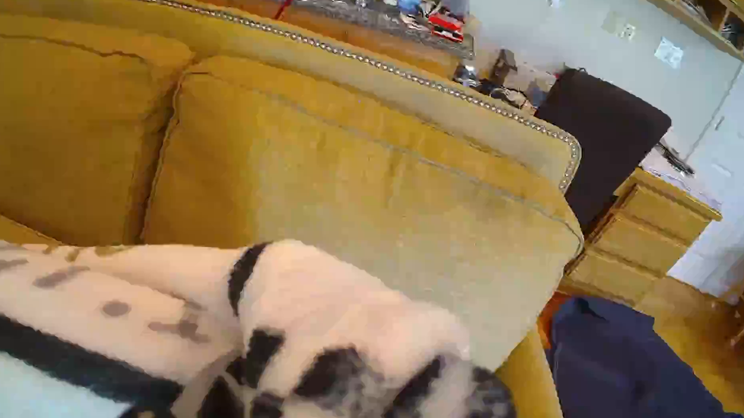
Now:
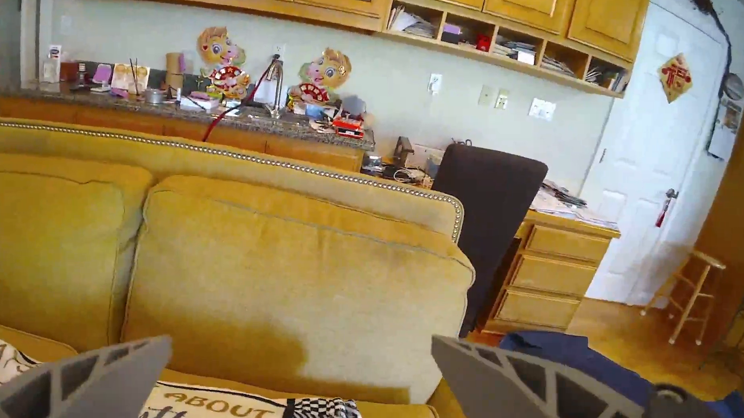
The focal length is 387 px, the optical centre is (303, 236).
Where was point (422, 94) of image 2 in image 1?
[539, 4]
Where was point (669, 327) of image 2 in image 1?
[733, 326]
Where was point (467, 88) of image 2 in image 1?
[592, 7]
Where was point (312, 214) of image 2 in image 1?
[388, 130]
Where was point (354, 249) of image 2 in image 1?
[436, 185]
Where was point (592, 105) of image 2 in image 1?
[721, 64]
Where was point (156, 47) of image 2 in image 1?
out of view
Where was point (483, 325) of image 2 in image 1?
hidden
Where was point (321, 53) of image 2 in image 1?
out of view
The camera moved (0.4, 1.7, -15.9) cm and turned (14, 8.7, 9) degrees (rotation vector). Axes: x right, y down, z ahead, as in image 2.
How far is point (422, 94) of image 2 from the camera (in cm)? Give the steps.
In image 1: (539, 4)
Lens distortion: too large to triangulate
Estimated depth ≈ 213.7 cm
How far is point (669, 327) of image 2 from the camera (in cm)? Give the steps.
In image 1: (733, 326)
Lens distortion: too large to triangulate
Estimated depth ≈ 238.2 cm
